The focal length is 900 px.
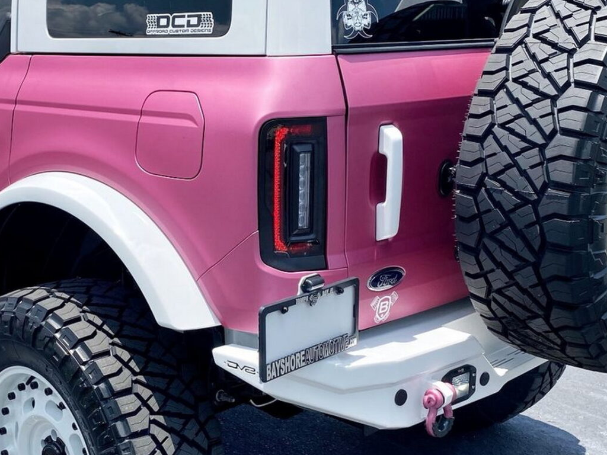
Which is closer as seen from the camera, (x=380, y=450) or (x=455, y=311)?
(x=455, y=311)

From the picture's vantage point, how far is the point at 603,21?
236 centimetres

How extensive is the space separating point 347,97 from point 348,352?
66 cm

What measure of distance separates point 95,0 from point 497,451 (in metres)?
2.57

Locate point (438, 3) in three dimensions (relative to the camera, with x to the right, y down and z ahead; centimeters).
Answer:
(40, -67, 274)

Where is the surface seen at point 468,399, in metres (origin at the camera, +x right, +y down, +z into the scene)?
(0.45, 0.48, 2.57)

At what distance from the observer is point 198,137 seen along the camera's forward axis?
7.49 feet

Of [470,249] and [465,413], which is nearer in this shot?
[470,249]

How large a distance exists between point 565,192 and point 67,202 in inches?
51.6

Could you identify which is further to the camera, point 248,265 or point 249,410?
point 249,410

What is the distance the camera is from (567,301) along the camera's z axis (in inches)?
91.6

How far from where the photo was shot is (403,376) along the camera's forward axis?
238 centimetres

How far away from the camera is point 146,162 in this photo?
94.9 inches

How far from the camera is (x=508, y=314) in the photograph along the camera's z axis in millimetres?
2441

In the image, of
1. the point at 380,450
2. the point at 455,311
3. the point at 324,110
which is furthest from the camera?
the point at 380,450

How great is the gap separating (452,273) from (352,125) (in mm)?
688

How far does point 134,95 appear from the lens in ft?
8.03

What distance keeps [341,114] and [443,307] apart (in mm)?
824

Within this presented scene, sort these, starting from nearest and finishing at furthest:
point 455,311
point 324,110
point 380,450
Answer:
point 324,110
point 455,311
point 380,450

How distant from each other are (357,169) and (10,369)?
1193mm

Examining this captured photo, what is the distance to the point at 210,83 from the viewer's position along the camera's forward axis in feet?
7.55

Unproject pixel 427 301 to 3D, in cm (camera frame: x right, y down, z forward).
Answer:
(36, 22, 272)

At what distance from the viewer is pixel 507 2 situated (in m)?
3.02
